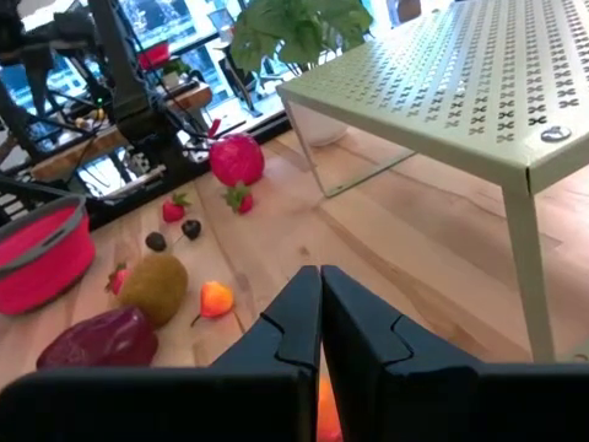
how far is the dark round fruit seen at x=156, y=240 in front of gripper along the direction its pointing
Around 37.3 centimetres to go.
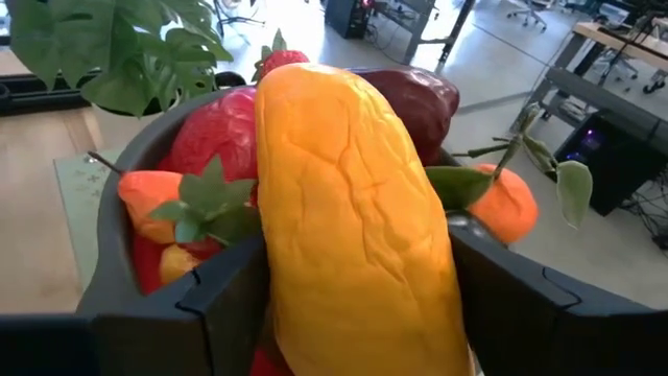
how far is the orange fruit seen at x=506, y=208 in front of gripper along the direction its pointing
Around 5.1 centimetres to go.
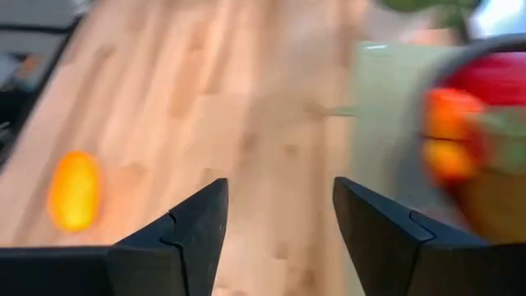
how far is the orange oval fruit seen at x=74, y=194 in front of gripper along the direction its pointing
Around 20.7 centimetres to go.
